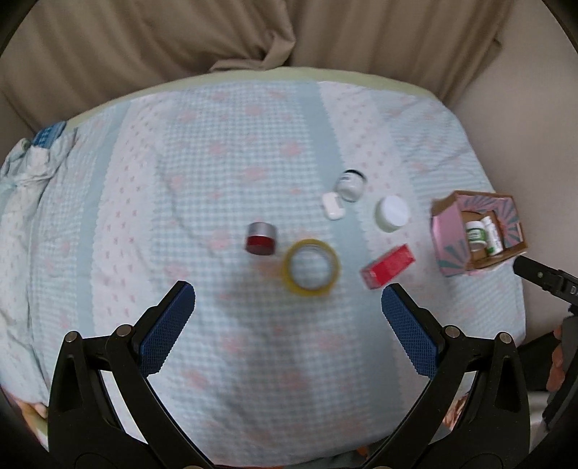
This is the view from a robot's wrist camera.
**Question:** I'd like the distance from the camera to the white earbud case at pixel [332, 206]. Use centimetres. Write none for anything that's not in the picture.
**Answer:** around 43.6 centimeters

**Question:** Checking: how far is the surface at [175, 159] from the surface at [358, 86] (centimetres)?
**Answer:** around 59.2 centimeters

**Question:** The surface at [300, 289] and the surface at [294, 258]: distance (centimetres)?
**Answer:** around 5.7 centimeters

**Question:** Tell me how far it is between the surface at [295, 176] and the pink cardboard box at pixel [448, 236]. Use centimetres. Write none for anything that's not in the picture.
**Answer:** around 37.1 centimeters

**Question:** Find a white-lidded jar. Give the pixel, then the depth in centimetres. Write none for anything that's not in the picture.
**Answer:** [392, 214], 41.5 centimeters

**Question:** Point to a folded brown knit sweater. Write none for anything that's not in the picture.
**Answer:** none

